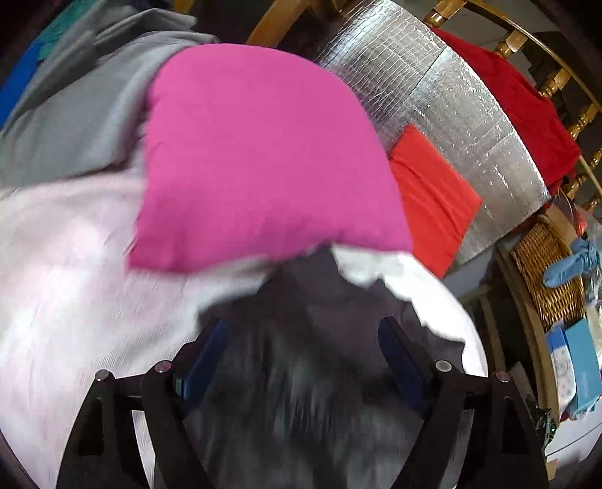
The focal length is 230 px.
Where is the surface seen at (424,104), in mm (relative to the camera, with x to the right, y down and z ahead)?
(420, -523, 574)

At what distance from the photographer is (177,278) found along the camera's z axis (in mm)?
222

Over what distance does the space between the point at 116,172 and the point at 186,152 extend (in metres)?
0.147

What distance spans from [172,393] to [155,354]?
148 mm

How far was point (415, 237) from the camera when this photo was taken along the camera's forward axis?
65.1 centimetres

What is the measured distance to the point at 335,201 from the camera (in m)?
0.290

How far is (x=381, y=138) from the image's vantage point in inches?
27.59

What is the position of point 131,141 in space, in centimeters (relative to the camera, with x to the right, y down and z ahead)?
(-22.7, -15.5, 21.8)

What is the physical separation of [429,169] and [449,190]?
114 millimetres

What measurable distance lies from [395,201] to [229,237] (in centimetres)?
29.1

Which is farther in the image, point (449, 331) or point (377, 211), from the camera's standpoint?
point (449, 331)

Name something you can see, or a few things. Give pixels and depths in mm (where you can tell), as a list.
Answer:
- folded orange-red garment (432, 196): 669 mm
- wicker basket (544, 271)
- pale pink-white cloth (67, 286)
- silver foil-like sheet (470, 123): 549 mm
- darker red cloth (526, 108)
- folded magenta garment (247, 157): 230 mm

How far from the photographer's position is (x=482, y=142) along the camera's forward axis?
0.571 meters

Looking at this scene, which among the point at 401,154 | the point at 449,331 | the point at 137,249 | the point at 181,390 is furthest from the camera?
the point at 401,154

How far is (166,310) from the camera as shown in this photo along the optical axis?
19.7 cm

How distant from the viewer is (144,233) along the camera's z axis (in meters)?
0.196

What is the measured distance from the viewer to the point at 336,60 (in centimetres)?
54.9

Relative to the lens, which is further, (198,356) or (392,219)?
(392,219)
